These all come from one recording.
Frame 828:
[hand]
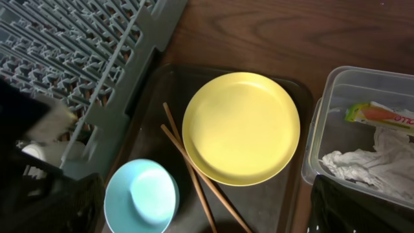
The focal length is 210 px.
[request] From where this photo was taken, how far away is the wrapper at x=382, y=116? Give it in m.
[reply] 0.28 m
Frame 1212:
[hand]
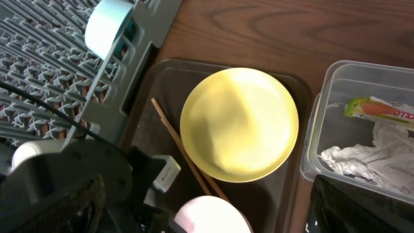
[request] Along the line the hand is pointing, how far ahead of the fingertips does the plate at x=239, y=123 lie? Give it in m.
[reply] 0.24 m
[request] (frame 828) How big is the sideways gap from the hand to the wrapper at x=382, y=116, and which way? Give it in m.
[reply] 0.24 m to the right
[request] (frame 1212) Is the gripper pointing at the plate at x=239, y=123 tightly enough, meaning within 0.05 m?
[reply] no
